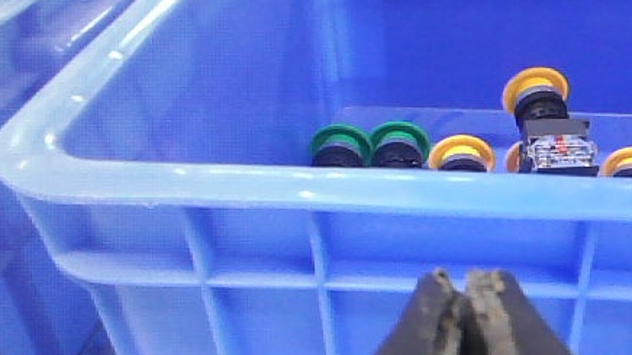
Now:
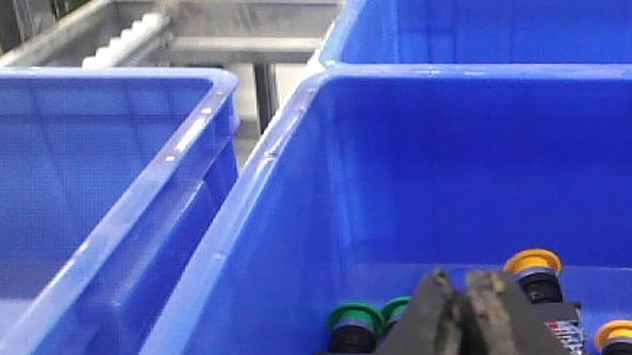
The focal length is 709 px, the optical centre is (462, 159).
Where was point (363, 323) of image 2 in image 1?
[349, 146]
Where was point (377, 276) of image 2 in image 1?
[366, 117]
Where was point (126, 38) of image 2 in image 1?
out of view
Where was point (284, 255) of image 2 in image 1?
[260, 43]
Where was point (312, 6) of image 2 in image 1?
out of view
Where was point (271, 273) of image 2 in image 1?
[244, 51]
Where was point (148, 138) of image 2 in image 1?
out of view
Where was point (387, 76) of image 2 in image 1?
out of view
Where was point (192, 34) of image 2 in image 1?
out of view
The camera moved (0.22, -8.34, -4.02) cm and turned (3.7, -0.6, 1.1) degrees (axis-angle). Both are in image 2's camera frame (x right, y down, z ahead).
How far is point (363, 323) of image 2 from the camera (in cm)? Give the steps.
Same point in image 1: (349, 146)
Lens distortion: small
With the camera's turn undone = (349, 146) rotated by (-3.7, 0.6, -1.1) degrees = (357, 194)
Disparity in y = 194 − 323 = -129 px
Pixels from centre = 194 − 159 = 35 px
Depth = (focal length × move down − pixels from centre × move ahead) ÷ disparity = (709 × (-8.34) − 35 × (-4.02)) ÷ (-129) = (-5913.06 − (-140.7)) ÷ (-129) = -5772.36 ÷ (-129) = 44.7 cm
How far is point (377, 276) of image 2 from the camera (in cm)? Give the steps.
Same point in image 1: (366, 117)
Lens distortion: small
With the camera's turn undone = (366, 117) rotated by (-3.7, 0.6, -1.1) degrees = (373, 165)
Disparity in y = 165 − 276 = -111 px
Pixels from centre = 165 − 159 = 6 px
Depth = (focal length × move down − pixels from centre × move ahead) ÷ disparity = (709 × (-8.34) − 6 × (-4.02)) ÷ (-111) = (-5913.06 − (-24.12)) ÷ (-111) = -5888.94 ÷ (-111) = 53.1 cm
